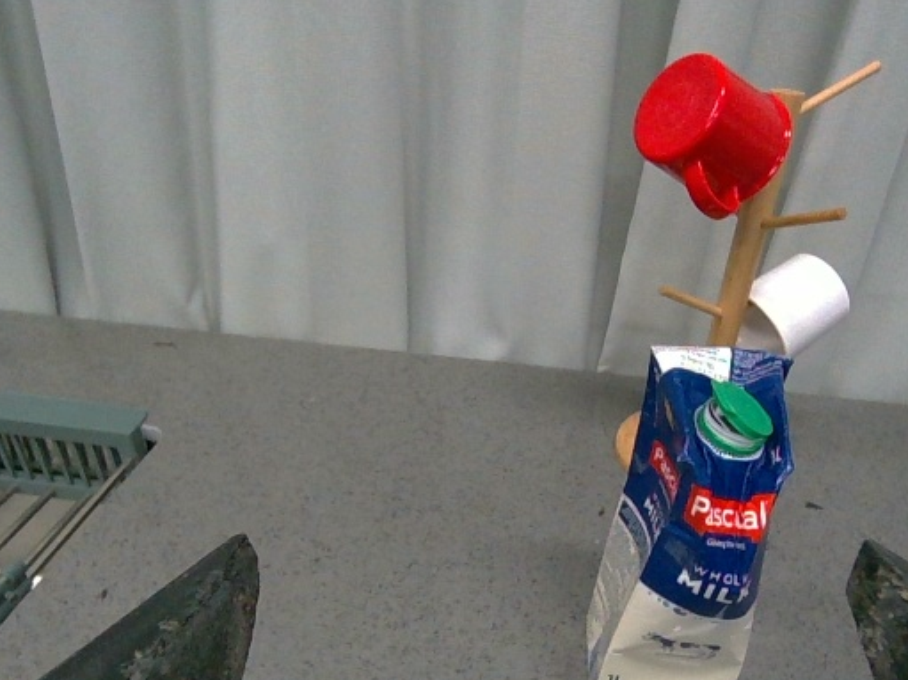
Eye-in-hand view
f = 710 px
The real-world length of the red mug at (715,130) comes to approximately 9.1 centimetres.
